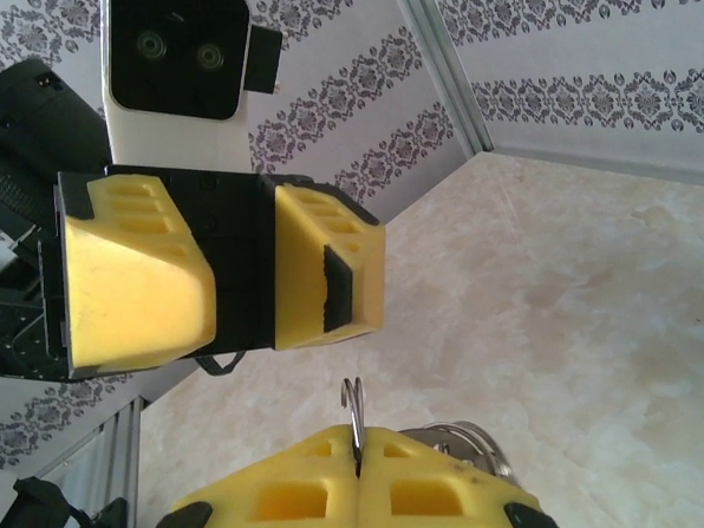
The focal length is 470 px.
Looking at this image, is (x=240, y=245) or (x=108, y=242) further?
(x=240, y=245)

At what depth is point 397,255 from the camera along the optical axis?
2.238ft

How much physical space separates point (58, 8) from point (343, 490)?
71.4 cm

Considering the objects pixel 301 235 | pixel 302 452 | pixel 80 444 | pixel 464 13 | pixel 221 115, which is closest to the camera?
pixel 302 452

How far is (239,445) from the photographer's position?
0.54 metres

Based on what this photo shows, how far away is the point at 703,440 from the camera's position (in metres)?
0.30

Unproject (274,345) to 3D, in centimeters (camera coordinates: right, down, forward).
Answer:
(-2.8, 3.0, 16.9)

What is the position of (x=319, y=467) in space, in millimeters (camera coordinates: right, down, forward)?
(-5, 32, 73)

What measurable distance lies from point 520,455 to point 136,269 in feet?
1.13

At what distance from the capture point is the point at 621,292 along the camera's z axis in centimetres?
42.3

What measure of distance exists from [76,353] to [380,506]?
0.08m

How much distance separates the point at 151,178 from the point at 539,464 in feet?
1.09

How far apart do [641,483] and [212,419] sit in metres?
0.49

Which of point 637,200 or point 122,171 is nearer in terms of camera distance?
point 122,171

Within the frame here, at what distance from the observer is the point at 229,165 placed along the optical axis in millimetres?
177

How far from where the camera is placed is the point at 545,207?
585mm

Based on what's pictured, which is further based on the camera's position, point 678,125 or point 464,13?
point 464,13

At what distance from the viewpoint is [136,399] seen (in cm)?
75.0

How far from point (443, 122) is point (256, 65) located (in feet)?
2.30

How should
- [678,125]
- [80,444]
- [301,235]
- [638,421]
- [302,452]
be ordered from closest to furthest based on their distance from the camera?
[302,452]
[301,235]
[638,421]
[678,125]
[80,444]

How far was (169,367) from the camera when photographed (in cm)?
75.9

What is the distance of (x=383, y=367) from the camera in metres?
0.51

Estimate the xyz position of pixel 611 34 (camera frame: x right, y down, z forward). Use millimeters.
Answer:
(281, -248, 502)
